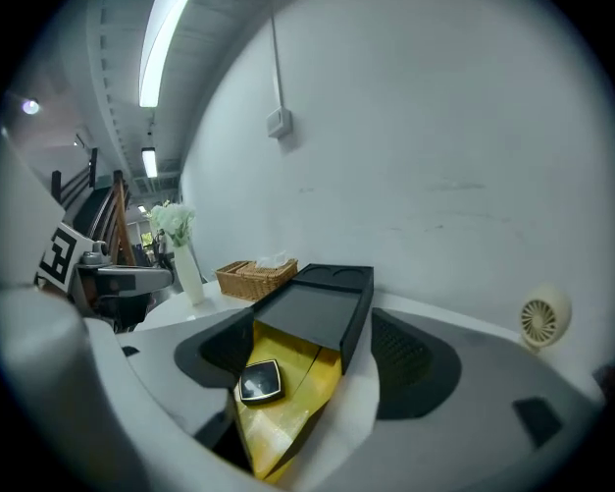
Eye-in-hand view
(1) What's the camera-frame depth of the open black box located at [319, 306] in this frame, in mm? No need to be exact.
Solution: about 290 millimeters
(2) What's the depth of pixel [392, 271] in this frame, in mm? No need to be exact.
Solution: about 361 millimeters
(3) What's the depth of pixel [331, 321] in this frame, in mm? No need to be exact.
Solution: about 245 millimeters
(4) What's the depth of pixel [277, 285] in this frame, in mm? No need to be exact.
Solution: about 396 millimeters
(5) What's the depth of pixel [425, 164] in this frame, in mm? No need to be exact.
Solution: about 245 millimeters
